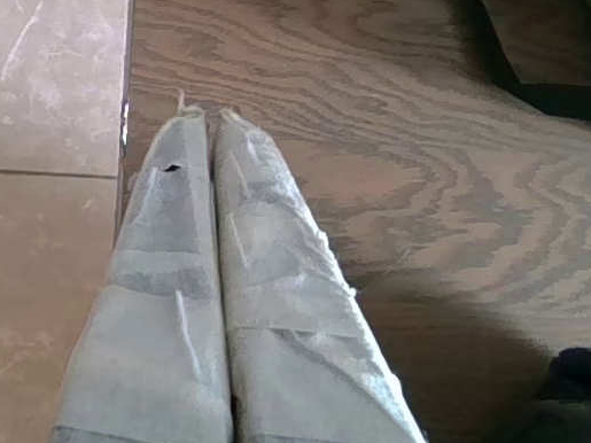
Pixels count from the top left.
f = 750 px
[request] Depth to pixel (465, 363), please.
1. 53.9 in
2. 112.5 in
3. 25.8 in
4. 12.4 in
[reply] 3. 25.8 in
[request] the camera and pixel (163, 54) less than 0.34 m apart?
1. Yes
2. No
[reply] 2. No
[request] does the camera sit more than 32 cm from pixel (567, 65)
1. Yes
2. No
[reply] 1. Yes
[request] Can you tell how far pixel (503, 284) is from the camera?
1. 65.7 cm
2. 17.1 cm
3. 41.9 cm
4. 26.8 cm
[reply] 1. 65.7 cm
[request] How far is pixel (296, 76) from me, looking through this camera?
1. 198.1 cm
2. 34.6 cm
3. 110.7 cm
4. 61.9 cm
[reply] 4. 61.9 cm
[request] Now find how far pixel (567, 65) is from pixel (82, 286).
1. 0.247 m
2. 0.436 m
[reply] 2. 0.436 m
